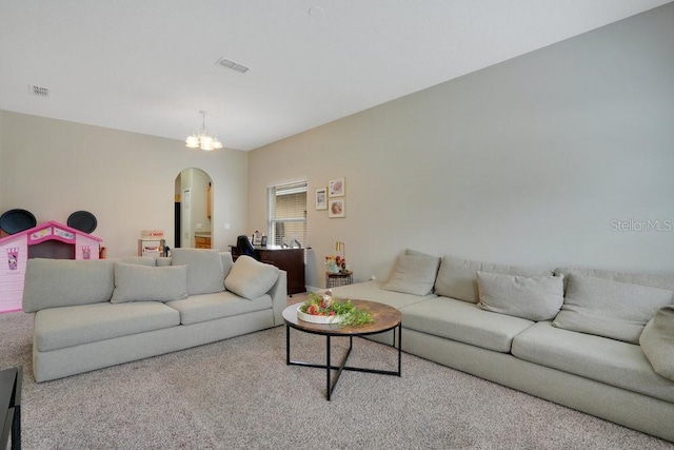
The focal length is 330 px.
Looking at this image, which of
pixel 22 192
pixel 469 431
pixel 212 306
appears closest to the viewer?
pixel 469 431

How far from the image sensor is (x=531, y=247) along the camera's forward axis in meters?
3.10

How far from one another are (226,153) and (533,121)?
555cm

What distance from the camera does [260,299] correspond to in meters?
3.52

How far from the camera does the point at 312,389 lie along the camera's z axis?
7.60ft

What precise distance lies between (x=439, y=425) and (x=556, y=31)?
3140 mm

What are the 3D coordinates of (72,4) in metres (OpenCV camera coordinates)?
(-1.94, -1.61, 2.42)

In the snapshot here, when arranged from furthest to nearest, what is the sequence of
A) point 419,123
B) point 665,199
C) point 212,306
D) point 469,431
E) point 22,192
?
point 22,192 > point 419,123 > point 212,306 > point 665,199 > point 469,431

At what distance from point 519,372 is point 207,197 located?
7.15 metres

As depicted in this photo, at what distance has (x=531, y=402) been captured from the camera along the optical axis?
7.14 feet

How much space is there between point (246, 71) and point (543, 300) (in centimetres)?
349

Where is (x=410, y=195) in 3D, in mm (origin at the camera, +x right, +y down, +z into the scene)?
(904, -364, 4086)

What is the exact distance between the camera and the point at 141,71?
3436mm

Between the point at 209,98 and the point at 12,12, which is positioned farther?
the point at 209,98

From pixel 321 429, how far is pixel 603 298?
85.8 inches

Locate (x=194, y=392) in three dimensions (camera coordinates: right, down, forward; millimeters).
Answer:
(-980, 1150, 2271)

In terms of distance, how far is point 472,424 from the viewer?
193cm

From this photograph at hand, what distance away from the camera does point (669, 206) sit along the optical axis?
2.44 meters

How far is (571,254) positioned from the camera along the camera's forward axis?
2.88 meters

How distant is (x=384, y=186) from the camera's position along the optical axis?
437 centimetres

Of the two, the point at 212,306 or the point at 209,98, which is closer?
the point at 212,306

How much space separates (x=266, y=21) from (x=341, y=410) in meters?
2.88

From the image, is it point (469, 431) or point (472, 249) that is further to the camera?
point (472, 249)
